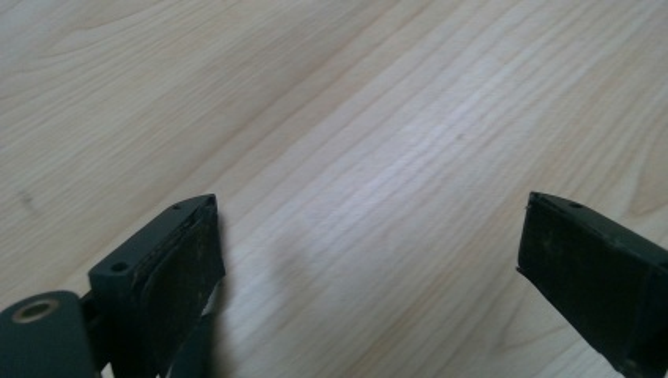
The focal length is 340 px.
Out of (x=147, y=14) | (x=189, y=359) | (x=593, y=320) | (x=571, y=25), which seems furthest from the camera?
(x=147, y=14)

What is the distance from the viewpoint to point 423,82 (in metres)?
0.15

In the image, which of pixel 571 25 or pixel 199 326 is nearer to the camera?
pixel 199 326

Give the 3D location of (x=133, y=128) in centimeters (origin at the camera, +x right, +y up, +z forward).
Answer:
(-9.2, 2.8, 15.5)

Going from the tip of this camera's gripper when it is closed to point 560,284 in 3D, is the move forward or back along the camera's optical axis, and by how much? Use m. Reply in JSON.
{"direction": "back", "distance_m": 0.035}

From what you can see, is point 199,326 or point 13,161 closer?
point 199,326

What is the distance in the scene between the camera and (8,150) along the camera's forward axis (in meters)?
0.16

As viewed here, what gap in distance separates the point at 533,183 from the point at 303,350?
110mm

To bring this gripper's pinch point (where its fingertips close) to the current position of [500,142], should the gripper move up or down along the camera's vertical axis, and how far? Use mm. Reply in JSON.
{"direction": "up", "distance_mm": 27}

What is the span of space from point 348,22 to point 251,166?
81 millimetres

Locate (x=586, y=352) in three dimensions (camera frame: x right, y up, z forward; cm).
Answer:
(8.8, -5.7, 11.8)

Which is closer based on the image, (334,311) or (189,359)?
(189,359)

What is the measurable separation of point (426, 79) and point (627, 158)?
3.34 inches

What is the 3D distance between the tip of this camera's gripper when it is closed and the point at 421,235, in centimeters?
3.3

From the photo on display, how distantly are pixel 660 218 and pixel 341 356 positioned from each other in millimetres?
130

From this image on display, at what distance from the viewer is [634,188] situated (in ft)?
0.43

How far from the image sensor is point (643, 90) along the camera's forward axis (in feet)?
0.46

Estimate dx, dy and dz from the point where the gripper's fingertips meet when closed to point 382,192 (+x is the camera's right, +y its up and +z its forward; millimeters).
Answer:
(10, 6, 25)

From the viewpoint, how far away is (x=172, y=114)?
15.5 centimetres

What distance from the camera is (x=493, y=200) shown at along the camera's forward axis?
134 millimetres

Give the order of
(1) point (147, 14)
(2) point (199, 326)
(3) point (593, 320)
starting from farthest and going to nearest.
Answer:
(1) point (147, 14) > (2) point (199, 326) > (3) point (593, 320)

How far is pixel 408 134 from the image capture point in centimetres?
14.3

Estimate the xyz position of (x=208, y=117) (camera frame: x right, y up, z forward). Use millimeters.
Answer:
(-56, 32, 153)

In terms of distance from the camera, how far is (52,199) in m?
0.15

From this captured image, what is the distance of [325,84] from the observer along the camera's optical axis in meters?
0.15

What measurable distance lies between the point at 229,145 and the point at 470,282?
113mm

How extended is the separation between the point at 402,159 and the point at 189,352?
103mm
